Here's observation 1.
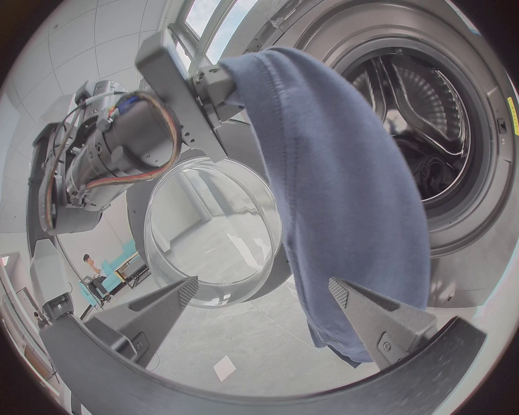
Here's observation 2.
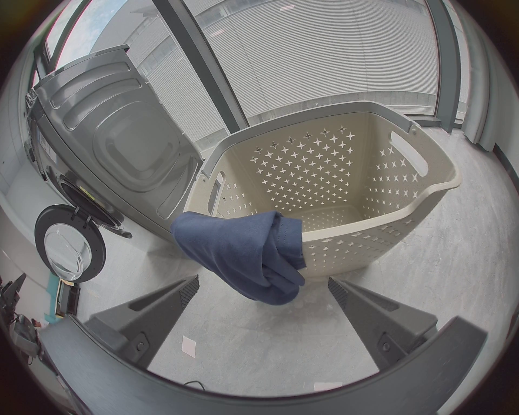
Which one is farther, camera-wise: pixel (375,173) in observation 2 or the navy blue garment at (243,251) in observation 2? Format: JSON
{"value": "pixel (375,173) in observation 2"}
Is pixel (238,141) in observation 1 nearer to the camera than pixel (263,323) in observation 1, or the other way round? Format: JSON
{"value": "pixel (238,141) in observation 1"}
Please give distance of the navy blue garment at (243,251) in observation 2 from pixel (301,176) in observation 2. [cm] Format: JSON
{"value_cm": 31.0}
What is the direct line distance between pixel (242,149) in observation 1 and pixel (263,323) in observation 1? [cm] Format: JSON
{"value_cm": 62.3}
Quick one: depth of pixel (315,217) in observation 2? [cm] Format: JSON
{"value_cm": 47.8}
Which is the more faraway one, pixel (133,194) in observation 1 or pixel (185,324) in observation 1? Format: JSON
{"value": "pixel (185,324) in observation 1"}
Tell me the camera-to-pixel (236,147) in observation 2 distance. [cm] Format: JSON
{"value_cm": 31.3}
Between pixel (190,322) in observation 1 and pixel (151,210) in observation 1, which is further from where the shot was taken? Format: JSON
{"value": "pixel (190,322) in observation 1"}
